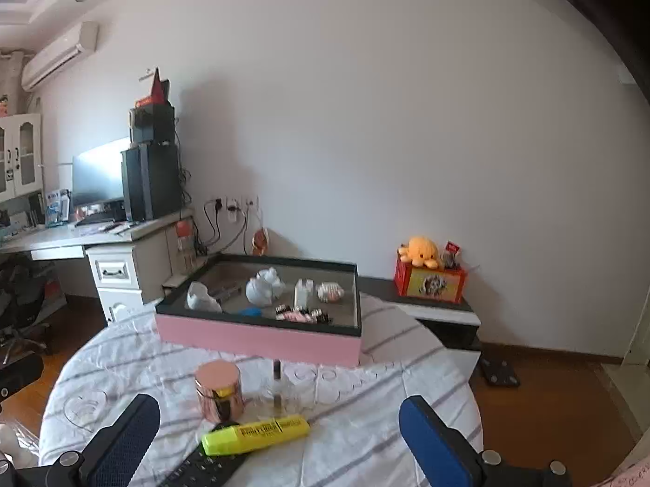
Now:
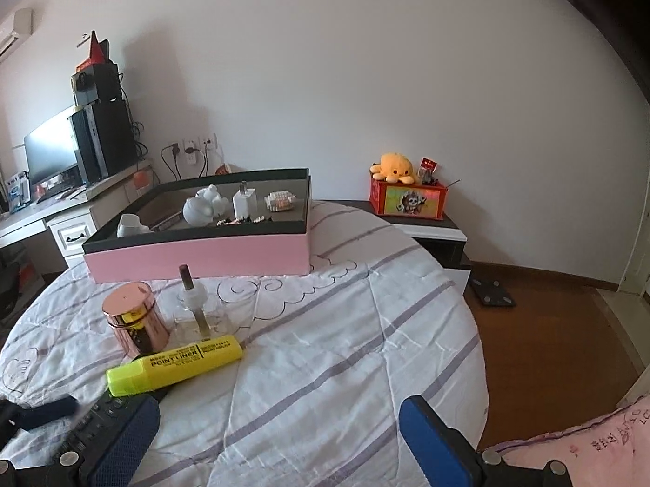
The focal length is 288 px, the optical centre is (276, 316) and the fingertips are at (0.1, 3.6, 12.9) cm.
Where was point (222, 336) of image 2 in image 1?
[292, 415]
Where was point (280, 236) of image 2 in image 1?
[339, 337]
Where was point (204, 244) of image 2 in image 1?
[272, 333]
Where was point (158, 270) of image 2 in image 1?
[226, 344]
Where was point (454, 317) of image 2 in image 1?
[464, 411]
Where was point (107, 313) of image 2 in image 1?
[200, 384]
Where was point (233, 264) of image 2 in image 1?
[296, 352]
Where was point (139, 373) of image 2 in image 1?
[233, 440]
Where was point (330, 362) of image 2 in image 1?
[374, 442]
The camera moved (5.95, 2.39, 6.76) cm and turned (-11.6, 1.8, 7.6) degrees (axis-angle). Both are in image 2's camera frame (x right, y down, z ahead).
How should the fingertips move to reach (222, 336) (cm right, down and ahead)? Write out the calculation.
Match in image 1: (292, 415)
Lens distortion: small
Corrected for the turn = (292, 415) rotated by (11.6, -1.8, -7.6) degrees = (291, 351)
Parallax in x = 291 - 222 = 69 px
Pixels from centre = 291 - 276 = 15 px
Depth = (focal length * move right - pixels from centre * move ahead) / parallax = (288 * 5.95 - 15 * 6.76) / 69 = (1713.6 - 101.4) / 69 = 1612.2 / 69 = 23.4 cm
Right of the camera ~ -4.5 cm
Down from the camera ~ 1.7 cm
Offset = (right, down, depth) - fingertips = (-4.5, 1.7, 23.4) - (0.1, 3.6, 12.9) = (-4.6, -1.9, 10.5) cm
Between the fingers? no
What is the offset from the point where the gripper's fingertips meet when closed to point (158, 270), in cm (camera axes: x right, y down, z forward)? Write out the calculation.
Match in image 1: (226, 344)
Lens distortion: too large to triangulate
Depth ~ 30.5 cm
Right of the camera ~ -13.5 cm
Down from the camera ~ -5.2 cm
Offset = (right, down, depth) - fingertips = (-13.5, -5.2, 30.5) - (0.1, 3.6, 12.9) = (-13.6, -8.8, 17.6) cm
Between the fingers? no
